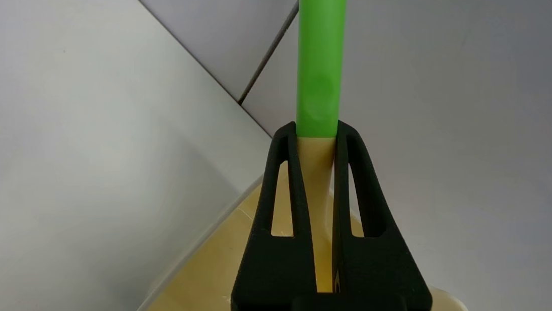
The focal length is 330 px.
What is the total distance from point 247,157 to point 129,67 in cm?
11.8

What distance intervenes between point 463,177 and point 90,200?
240 mm

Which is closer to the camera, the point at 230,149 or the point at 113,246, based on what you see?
the point at 113,246

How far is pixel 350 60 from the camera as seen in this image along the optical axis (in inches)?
7.34

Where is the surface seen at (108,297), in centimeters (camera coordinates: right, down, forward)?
(-10.8, 9.1, 21.3)

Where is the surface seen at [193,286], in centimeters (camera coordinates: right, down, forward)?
(-5.7, 9.0, 22.8)

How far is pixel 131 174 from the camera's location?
239mm

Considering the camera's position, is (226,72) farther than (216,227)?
Yes

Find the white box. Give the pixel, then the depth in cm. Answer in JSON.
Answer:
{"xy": [210, 267], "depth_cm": 23.5}

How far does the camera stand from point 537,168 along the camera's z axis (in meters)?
0.159

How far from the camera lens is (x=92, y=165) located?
231 mm

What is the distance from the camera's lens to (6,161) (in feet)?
0.702

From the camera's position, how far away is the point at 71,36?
24.9 cm

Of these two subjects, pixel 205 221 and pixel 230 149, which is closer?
pixel 205 221

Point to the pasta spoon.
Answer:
(322, 60)

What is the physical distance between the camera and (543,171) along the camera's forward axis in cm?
15.8

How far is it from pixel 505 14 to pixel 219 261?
0.717ft

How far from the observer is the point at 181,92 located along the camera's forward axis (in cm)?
26.9

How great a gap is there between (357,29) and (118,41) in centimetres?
19.5
